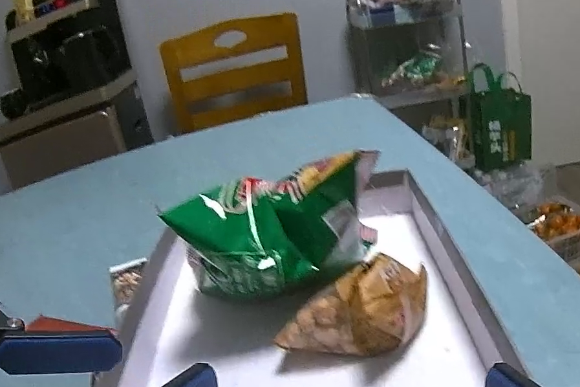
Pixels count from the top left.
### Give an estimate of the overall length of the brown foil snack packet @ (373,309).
0.071 meters

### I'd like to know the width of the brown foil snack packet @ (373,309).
0.046 meters

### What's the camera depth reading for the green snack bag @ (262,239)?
0.258 meters

